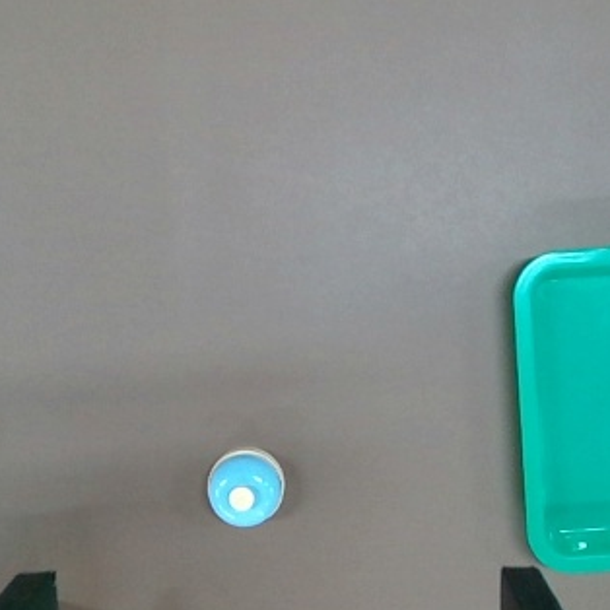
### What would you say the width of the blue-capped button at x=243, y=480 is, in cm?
5.9 cm.

